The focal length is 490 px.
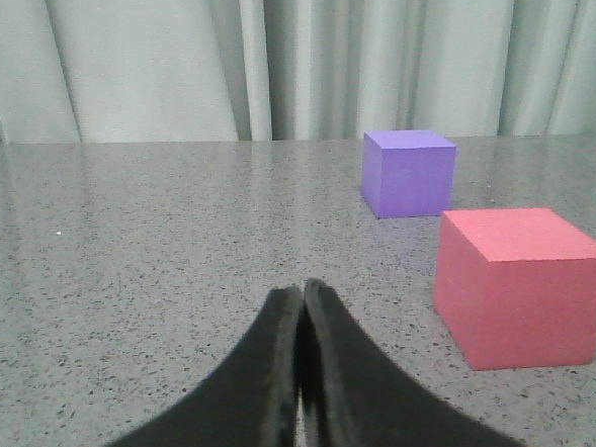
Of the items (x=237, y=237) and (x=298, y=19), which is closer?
(x=237, y=237)

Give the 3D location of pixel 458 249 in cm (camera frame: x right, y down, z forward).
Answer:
(8.1, 1.3, 25.1)

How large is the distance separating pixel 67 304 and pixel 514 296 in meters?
0.241

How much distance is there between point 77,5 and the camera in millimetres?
576

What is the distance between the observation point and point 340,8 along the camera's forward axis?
0.621 m

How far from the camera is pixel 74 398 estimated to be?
224 mm

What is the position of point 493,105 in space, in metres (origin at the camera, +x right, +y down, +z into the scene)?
(0.260, -0.157, 0.657)

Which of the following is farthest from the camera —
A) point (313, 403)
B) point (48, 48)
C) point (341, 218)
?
point (48, 48)

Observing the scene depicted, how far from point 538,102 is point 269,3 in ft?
1.242

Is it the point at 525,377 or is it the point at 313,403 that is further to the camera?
the point at 525,377

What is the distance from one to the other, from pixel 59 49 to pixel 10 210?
264 millimetres

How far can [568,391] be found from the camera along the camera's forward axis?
0.744 feet

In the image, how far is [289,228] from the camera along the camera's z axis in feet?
1.284

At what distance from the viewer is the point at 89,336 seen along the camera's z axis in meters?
0.266

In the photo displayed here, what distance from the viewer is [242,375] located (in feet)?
0.258

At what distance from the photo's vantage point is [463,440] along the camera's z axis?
6.2cm

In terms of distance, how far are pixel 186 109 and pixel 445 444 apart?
614 millimetres

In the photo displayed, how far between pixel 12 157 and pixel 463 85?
562 mm

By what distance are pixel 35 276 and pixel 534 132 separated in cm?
62.9

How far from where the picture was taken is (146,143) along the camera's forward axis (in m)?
0.633

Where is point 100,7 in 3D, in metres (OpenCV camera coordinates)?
(-0.231, -0.253, 0.578)

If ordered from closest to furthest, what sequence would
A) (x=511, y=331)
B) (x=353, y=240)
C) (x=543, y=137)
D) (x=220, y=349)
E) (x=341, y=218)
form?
(x=511, y=331)
(x=220, y=349)
(x=353, y=240)
(x=341, y=218)
(x=543, y=137)

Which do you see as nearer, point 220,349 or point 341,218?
point 220,349
